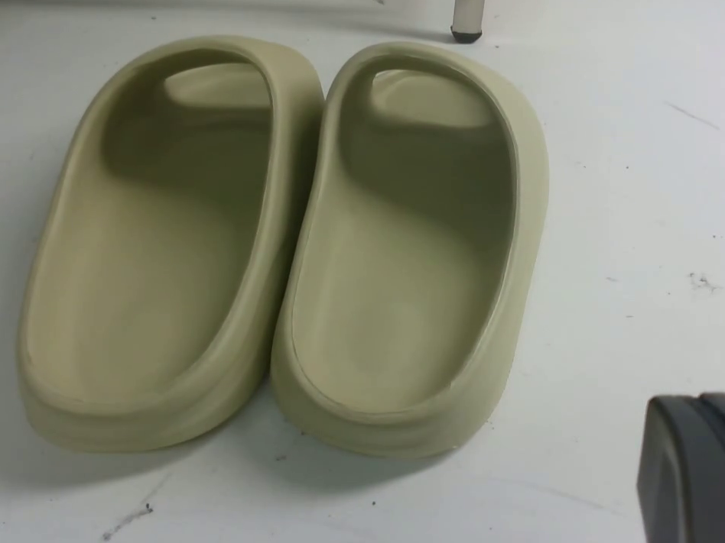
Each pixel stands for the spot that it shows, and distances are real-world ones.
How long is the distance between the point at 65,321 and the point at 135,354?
1.19 inches

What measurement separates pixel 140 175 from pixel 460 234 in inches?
5.95

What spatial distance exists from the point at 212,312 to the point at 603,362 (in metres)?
0.163

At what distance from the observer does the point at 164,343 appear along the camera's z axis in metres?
0.274

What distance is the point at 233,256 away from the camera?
1.006 feet

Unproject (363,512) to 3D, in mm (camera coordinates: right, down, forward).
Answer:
(0, 84, 242)

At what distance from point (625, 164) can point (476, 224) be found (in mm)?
125

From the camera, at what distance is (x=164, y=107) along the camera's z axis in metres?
0.342

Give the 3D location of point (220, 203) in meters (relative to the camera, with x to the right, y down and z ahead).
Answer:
(-0.066, -0.032, 0.328)

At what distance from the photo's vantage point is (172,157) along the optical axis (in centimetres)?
34.2

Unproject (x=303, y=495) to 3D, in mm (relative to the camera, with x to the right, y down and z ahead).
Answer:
(-21, 80, 248)

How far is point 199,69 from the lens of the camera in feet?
1.138

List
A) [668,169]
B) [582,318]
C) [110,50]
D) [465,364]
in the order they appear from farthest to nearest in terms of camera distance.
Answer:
[110,50] → [668,169] → [582,318] → [465,364]

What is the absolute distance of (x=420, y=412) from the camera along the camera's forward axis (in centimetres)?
23.7

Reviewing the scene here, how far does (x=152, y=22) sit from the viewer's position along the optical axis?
51.1cm

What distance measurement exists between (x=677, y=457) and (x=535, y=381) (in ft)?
0.628

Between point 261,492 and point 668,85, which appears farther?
point 668,85

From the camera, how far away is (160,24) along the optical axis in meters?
0.509

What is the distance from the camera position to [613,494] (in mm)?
244

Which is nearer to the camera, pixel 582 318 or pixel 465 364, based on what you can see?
pixel 465 364

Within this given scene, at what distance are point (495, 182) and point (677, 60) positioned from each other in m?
0.238

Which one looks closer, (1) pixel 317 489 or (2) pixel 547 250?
(1) pixel 317 489

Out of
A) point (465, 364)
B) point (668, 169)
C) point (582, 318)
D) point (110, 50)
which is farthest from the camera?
point (110, 50)
